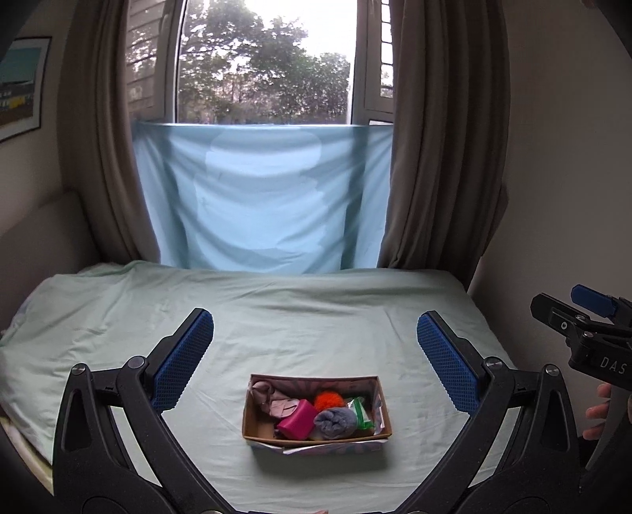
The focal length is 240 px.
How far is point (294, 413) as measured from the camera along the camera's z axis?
47.5 cm

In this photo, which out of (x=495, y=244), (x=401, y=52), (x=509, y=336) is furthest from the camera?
(x=495, y=244)

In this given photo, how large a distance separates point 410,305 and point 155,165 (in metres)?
1.36

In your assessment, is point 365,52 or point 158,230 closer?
point 365,52

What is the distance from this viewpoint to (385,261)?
110.9 centimetres

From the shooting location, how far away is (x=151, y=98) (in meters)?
0.85

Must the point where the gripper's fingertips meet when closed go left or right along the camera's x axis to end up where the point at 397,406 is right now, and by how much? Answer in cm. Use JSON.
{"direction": "right", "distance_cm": 23.3}

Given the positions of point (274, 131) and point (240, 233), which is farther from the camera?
point (240, 233)

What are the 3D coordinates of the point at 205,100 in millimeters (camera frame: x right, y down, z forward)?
(-527, -690, 923)

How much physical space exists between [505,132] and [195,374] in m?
1.49

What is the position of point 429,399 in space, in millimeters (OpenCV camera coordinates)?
(341, 461, 571)

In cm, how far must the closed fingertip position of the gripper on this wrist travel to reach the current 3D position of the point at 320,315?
79.1

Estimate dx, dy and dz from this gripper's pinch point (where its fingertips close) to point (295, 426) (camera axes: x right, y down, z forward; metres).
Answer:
(-0.048, 0.378, 0.316)

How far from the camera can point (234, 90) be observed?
0.92 m

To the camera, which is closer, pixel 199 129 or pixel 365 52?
pixel 365 52

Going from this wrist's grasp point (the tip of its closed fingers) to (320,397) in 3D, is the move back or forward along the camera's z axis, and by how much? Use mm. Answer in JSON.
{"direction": "forward", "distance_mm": 398}

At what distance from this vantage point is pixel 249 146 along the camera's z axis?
99.1cm

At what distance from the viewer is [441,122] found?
29.46 inches

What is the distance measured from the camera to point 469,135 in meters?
0.82

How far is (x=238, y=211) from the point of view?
1.11m

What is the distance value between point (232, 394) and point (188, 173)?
964mm

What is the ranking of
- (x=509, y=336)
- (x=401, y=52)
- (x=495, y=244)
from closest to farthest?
(x=401, y=52) < (x=509, y=336) < (x=495, y=244)

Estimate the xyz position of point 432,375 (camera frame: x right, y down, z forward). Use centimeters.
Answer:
(37.6, 41.9, 64.7)

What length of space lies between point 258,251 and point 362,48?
3.647 ft

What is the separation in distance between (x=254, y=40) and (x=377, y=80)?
60.5 centimetres

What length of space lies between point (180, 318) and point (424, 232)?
1.08m

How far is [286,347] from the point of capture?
0.76 metres
